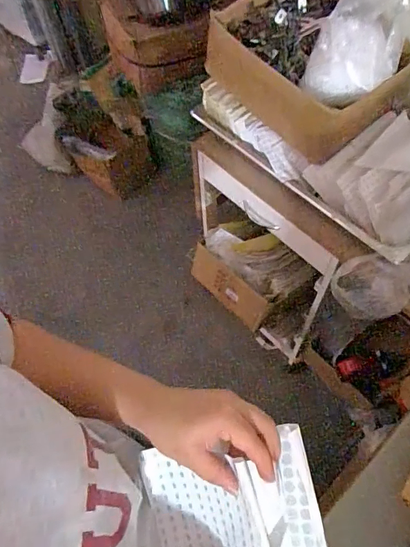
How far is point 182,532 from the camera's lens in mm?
426

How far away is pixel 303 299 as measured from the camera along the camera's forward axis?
1.036m

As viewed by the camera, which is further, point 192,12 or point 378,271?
point 192,12

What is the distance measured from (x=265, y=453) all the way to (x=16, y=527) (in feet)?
0.656

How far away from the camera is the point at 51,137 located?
1840 millimetres

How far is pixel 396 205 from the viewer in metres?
0.725

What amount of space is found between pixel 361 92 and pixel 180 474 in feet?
2.231

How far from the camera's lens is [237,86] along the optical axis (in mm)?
849

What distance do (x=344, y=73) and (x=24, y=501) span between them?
0.748m

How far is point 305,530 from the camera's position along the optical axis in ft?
1.196

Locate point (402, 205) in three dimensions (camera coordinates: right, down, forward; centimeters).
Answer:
(34.1, -11.6, 72.8)

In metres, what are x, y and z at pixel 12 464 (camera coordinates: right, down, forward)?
(-0.122, 0.122, 0.267)

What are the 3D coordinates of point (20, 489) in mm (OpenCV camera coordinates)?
(-116, 137, 265)

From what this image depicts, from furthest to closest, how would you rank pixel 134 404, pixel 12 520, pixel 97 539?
pixel 134 404 → pixel 97 539 → pixel 12 520

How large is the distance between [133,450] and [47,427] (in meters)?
0.142

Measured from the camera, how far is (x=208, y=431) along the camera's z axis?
0.351m

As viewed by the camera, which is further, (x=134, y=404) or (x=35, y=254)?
(x=35, y=254)

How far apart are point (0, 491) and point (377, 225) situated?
0.679m

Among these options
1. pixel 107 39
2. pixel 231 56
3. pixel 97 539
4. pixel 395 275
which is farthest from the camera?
pixel 107 39

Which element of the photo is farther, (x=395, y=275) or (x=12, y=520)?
(x=395, y=275)

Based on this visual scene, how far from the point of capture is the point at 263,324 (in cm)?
108.7

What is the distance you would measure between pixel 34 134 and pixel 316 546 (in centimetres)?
189.8

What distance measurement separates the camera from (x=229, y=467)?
373 millimetres
